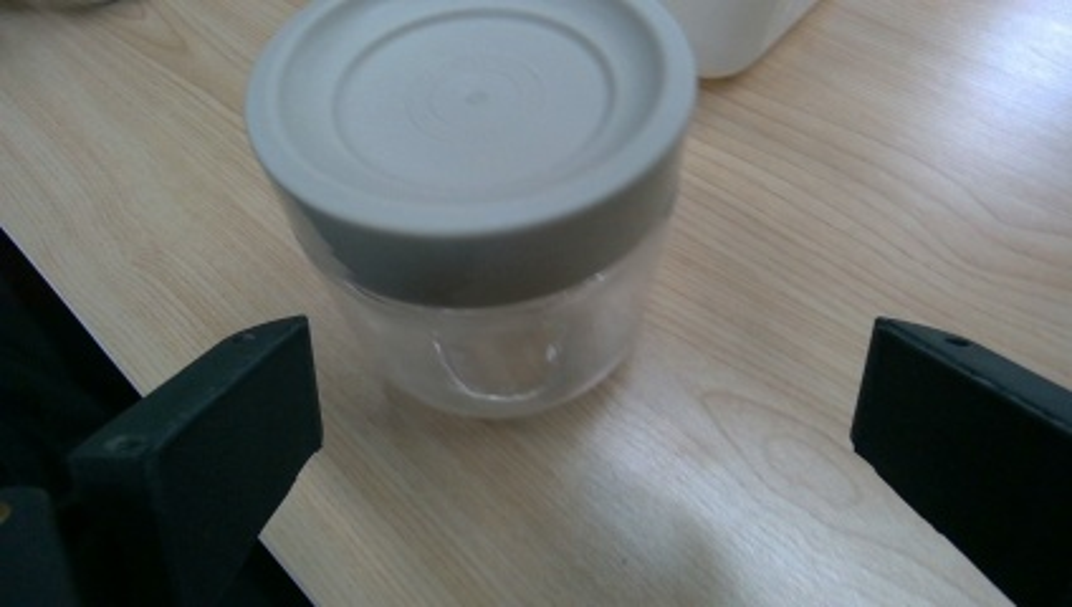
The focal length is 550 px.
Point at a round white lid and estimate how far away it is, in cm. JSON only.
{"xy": [466, 122], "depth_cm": 9.8}
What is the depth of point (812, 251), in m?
0.180
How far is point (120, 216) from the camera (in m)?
0.196
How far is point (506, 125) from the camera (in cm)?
9.8
